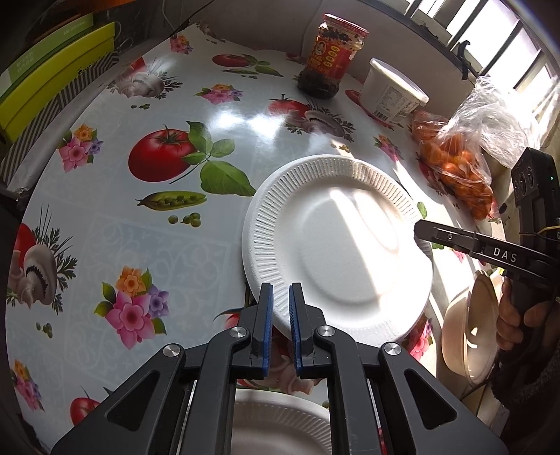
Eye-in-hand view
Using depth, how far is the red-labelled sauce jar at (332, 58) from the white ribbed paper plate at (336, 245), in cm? about 25.0cm
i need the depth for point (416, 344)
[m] about 0.158m
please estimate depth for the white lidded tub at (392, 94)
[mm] about 248mm
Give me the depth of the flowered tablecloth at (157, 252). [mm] about 136mm
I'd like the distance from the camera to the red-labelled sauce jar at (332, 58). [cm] about 21.1cm
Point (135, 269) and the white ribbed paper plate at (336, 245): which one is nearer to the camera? point (135, 269)
